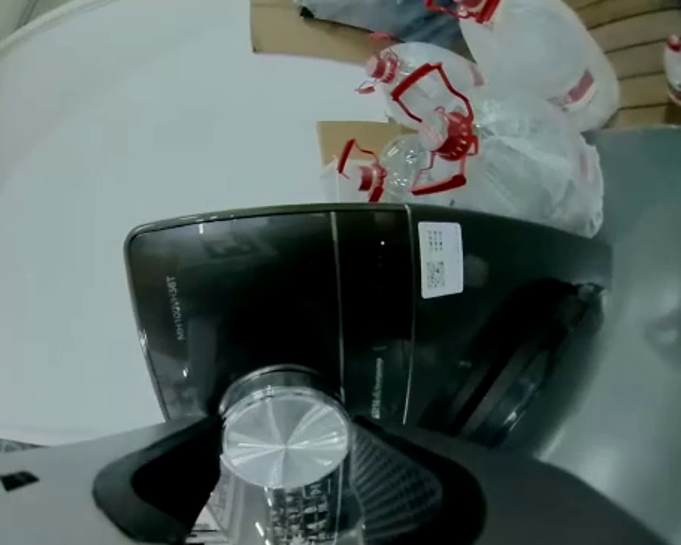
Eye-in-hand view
The scene depth at the point at (308, 102) is 81.1 cm.
The range from the camera to the point at (215, 121) is 68.2 cm.
The depth of the point at (120, 236) is 57.7 cm.
The point at (314, 142) sits 83.0 cm from the camera.
The point at (268, 197) is at a depth of 79.0 cm.
The point at (232, 136) is at a depth of 71.3 cm.
From where the picture was taken, the point at (97, 279) is about 54.4 cm away.
